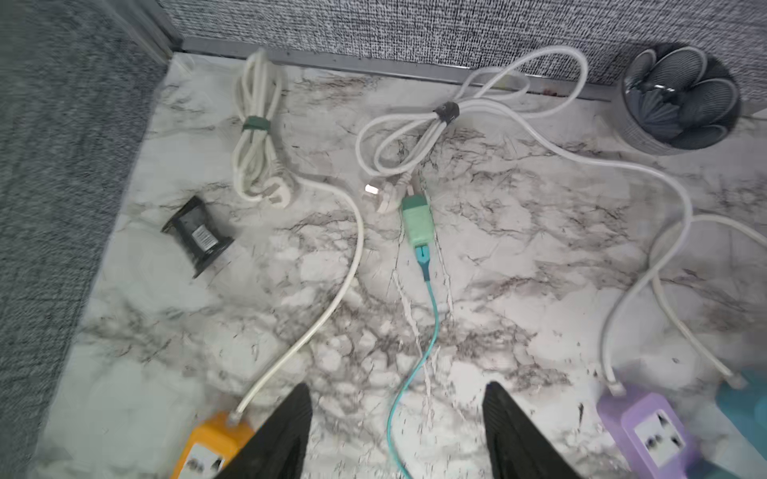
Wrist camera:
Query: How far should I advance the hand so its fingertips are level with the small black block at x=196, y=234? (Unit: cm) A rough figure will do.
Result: 20
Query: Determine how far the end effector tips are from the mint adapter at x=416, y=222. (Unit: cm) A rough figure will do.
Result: 20
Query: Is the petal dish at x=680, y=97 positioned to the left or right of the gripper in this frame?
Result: right
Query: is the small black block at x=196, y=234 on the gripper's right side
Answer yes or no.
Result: no
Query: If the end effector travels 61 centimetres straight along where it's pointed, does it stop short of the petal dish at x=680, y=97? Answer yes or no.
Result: no
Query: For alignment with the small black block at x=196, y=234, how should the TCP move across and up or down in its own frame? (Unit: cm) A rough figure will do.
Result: left 21, then down 3
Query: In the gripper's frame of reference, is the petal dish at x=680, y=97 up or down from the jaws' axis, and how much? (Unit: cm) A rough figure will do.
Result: up 9
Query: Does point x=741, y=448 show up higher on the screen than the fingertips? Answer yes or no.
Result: no
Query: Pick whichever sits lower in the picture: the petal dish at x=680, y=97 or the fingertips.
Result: the fingertips
